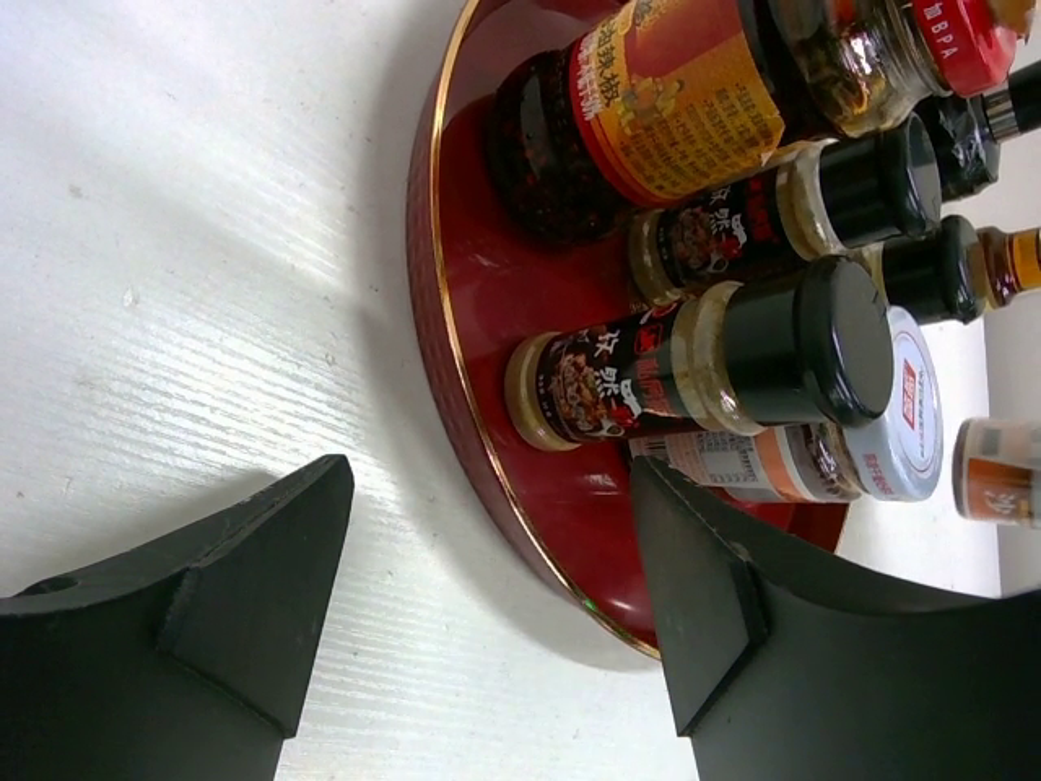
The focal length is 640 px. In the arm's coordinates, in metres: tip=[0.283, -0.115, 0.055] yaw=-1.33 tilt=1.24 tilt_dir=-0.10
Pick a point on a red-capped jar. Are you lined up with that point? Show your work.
Red-capped jar: at (677, 96)
Where the gripper would land, going straight down: (388, 482)
Error right in the image ~ 0.031 m
Error up in the image ~ 0.095 m
Image right, in the arm's axes = (cos(yaw), sin(yaw)) = (cos(-1.33), sin(-1.33)) = (0.238, -0.971)
Image up, in the arm's axes = (-sin(yaw), cos(yaw)) = (0.971, 0.238)
Move = error right * image right + error up * image up = 0.031 * (0.238, -0.971) + 0.095 * (0.971, 0.238) = (0.100, -0.007) m
New position = tip + move = (0.283, -0.115) + (0.100, -0.007) = (0.383, -0.122) m
Length of the move = sqrt(0.100**2 + (-0.007)**2) = 0.100 m
Lined up (within 0.02 m)? 0.100 >= 0.02, so no
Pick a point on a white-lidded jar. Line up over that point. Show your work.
White-lidded jar: at (887, 459)
Where the gripper would land, going straight down: (388, 482)
Error right in the image ~ 0.101 m
Error up in the image ~ 0.006 m
Image right, in the arm's axes = (cos(yaw), sin(yaw)) = (cos(-1.33), sin(-1.33)) = (0.238, -0.971)
Image up, in the arm's axes = (-sin(yaw), cos(yaw)) = (0.971, 0.238)
Move = error right * image right + error up * image up = 0.101 * (0.238, -0.971) + 0.006 * (0.971, 0.238) = (0.030, -0.097) m
New position = tip + move = (0.283, -0.115) + (0.030, -0.097) = (0.313, -0.212) m
Length of the move = sqrt(0.030**2 + (-0.097)**2) = 0.102 m
Lined up already (within 0.02 m)? 0.102 >= 0.02, so no
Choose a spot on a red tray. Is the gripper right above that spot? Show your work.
Red tray: at (490, 288)
Where the gripper would land, going straight down: (388, 482)
Error right in the image ~ 0.033 m
Error up in the image ~ 0.066 m
Image right, in the arm's axes = (cos(yaw), sin(yaw)) = (cos(-1.33), sin(-1.33)) = (0.238, -0.971)
Image up, in the arm's axes = (-sin(yaw), cos(yaw)) = (0.971, 0.238)
Move = error right * image right + error up * image up = 0.033 * (0.238, -0.971) + 0.066 * (0.971, 0.238) = (0.072, -0.016) m
New position = tip + move = (0.283, -0.115) + (0.072, -0.016) = (0.355, -0.131) m
Length of the move = sqrt(0.072**2 + (-0.016)**2) = 0.074 m
Lined up (within 0.02 m)? 0.074 >= 0.02, so no
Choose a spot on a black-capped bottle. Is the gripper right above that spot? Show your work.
Black-capped bottle: at (843, 196)
Where the gripper would land, going straight down: (388, 482)
Error right in the image ~ 0.105 m
Error up in the image ~ 0.091 m
Image right, in the arm's axes = (cos(yaw), sin(yaw)) = (cos(-1.33), sin(-1.33)) = (0.238, -0.971)
Image up, in the arm's axes = (-sin(yaw), cos(yaw)) = (0.971, 0.238)
Move = error right * image right + error up * image up = 0.105 * (0.238, -0.971) + 0.091 * (0.971, 0.238) = (0.113, -0.080) m
New position = tip + move = (0.283, -0.115) + (0.113, -0.080) = (0.396, -0.195) m
Length of the move = sqrt(0.113**2 + (-0.080)**2) = 0.138 m
Lined up (within 0.02 m)? 0.138 >= 0.02, so no
